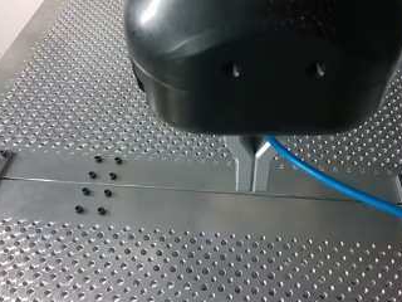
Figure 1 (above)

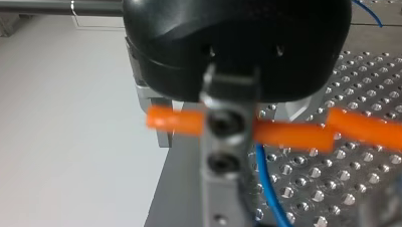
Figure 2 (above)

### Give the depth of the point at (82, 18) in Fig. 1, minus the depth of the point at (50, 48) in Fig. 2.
-0.758 m

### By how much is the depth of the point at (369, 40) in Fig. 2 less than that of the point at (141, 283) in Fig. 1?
0.098 m

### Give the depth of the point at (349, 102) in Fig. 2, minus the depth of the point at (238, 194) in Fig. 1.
-0.259 m

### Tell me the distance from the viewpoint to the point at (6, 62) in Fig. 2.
1.543 m

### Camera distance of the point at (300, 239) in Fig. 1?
0.485 m

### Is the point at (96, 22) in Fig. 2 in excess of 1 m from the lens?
yes

